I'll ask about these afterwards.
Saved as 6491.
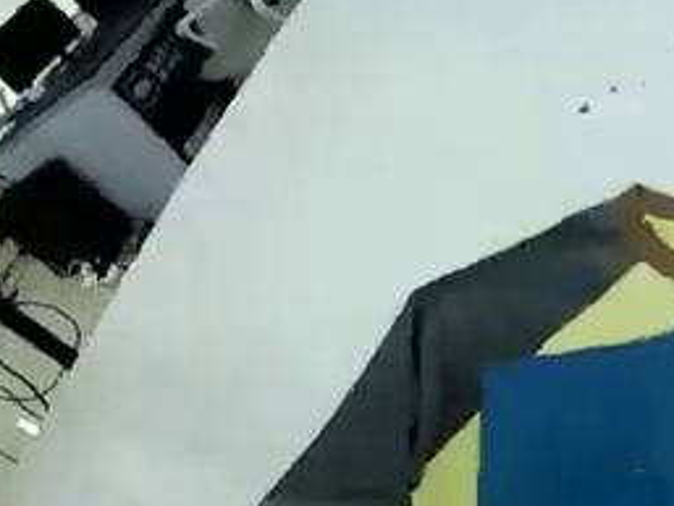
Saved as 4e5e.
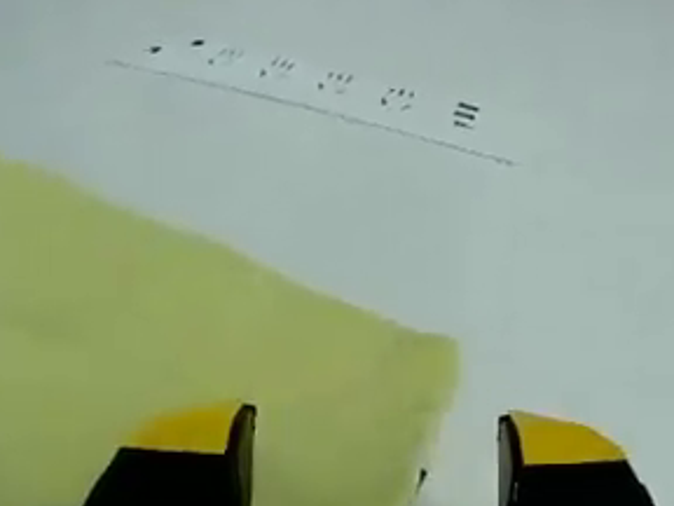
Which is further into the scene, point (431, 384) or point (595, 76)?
It would be point (595, 76).

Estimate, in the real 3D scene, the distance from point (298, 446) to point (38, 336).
Straight line: 0.119 m.

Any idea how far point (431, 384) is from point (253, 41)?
It comes to 0.280 m.

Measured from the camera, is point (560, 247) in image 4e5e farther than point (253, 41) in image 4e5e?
Nope.

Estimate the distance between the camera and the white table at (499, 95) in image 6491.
Somewhere near 0.462 m.

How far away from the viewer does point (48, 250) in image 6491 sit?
2.372 m, roughly.

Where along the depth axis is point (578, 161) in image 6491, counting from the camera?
Approximately 0.366 m.

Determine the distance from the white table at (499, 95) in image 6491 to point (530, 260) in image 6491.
Approximately 0.196 m.

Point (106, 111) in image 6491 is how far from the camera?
It's 1.976 m away.

